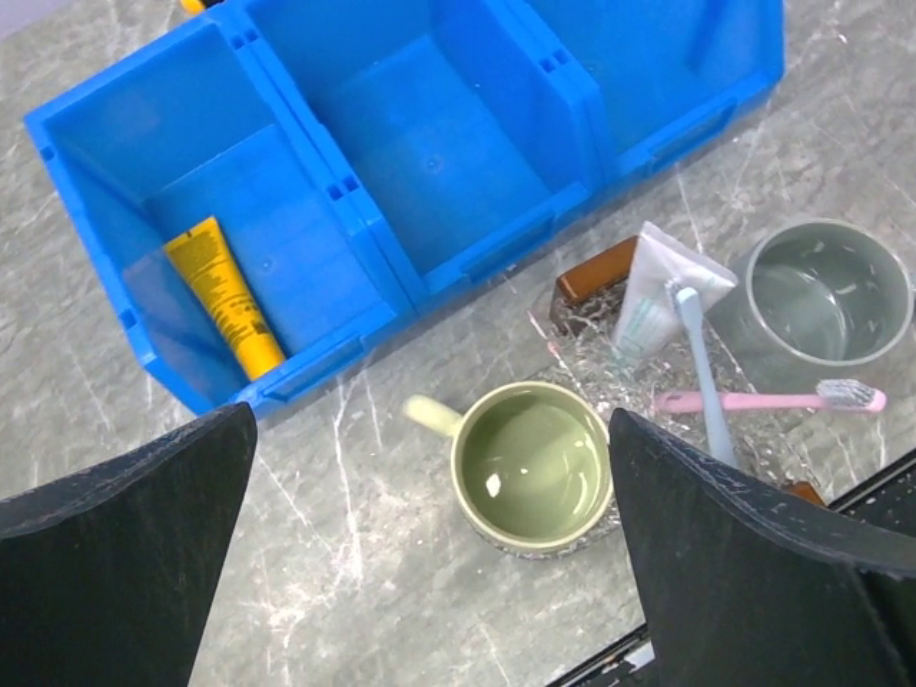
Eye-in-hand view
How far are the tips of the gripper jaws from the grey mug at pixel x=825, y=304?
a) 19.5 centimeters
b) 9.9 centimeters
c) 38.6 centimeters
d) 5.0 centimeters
c)
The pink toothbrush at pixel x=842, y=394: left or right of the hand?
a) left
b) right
b)
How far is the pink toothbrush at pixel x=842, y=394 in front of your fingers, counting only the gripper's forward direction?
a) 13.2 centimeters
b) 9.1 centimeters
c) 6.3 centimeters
c)
